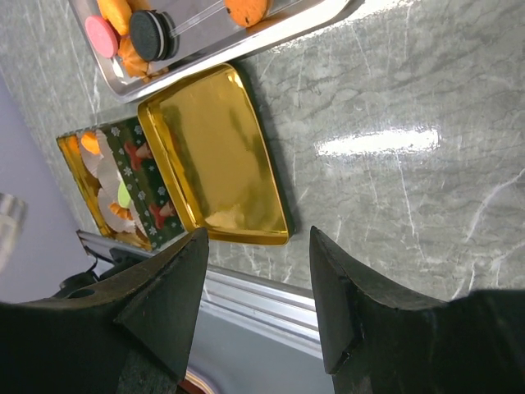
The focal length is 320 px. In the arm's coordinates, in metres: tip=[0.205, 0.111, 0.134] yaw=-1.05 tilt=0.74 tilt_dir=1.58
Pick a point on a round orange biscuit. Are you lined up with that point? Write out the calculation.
Round orange biscuit: pixel (243, 16)
Where the gripper would land if lowered vertically: (371, 150)
Gap right in the image ≈ -0.109 m
Gap up in the image ≈ 0.085 m
Image right, in the arm's axes = (cos(yaw), sin(yaw)) = (cos(-1.05), sin(-1.05)) = (0.498, -0.867)
Image up, in the arm's axes = (-sin(yaw), cos(yaw)) = (0.867, 0.498)
Move = gap right · image right + gap up · image up = -0.109 · (0.498, -0.867) + 0.085 · (0.867, 0.498) = (0.019, 0.137) m
Target = tip + move = (0.205, 0.111) + (0.019, 0.137) = (0.224, 0.248) m
Distance to move = √(0.019² + 0.137²) = 0.138 m
Lined up (within 0.02 m)? 0.138 ≥ 0.02, so no
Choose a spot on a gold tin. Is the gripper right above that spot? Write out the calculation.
Gold tin: pixel (199, 123)
Where the gripper would land if lowered vertically: (371, 150)
Gap right in the image ≈ -0.183 m
Gap up in the image ≈ -0.016 m (measured parallel to the ground, though from here the point appears above the landing spot)
Image right, in the arm's axes = (cos(yaw), sin(yaw)) = (cos(-1.05), sin(-1.05)) = (0.498, -0.867)
Image up, in the arm's axes = (-sin(yaw), cos(yaw)) = (0.867, 0.498)
Move = gap right · image right + gap up · image up = -0.183 · (0.498, -0.867) + (-0.016) · (0.867, 0.498) = (-0.105, 0.151) m
Target = tip + move = (0.205, 0.111) + (-0.105, 0.151) = (0.100, 0.262) m
Distance to move = √((-0.105)² + 0.151²) = 0.184 m
Lined up (within 0.02 m)? 0.184 ≥ 0.02, so no
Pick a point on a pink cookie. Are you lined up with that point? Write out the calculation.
Pink cookie: pixel (101, 34)
Where the gripper would land if lowered vertically: (371, 150)
Gap right in the image ≈ -0.318 m
Gap up in the image ≈ 0.064 m
Image right, in the arm's axes = (cos(yaw), sin(yaw)) = (cos(-1.05), sin(-1.05)) = (0.498, -0.867)
Image up, in the arm's axes = (-sin(yaw), cos(yaw)) = (0.867, 0.498)
Move = gap right · image right + gap up · image up = -0.318 · (0.498, -0.867) + 0.064 · (0.867, 0.498) = (-0.103, 0.308) m
Target = tip + move = (0.205, 0.111) + (-0.103, 0.308) = (0.102, 0.419) m
Distance to move = √((-0.103)² + 0.308²) = 0.325 m
Lined up (within 0.02 m)? 0.325 ≥ 0.02, so no
